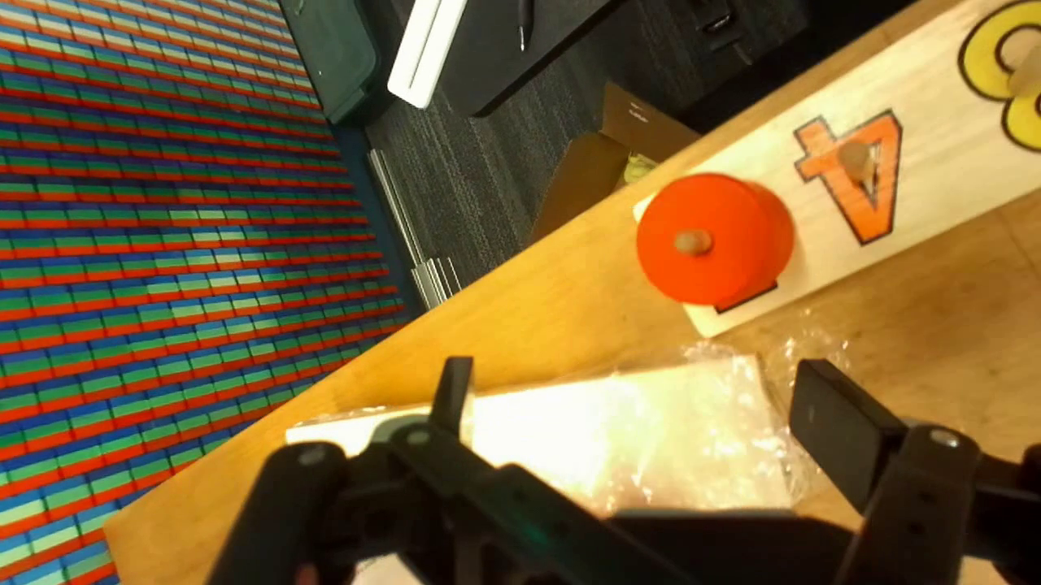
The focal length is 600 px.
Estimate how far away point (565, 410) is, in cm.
22.5
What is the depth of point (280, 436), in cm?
34.9
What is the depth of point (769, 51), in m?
0.983
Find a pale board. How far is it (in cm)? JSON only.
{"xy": [970, 163], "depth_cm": 15.9}
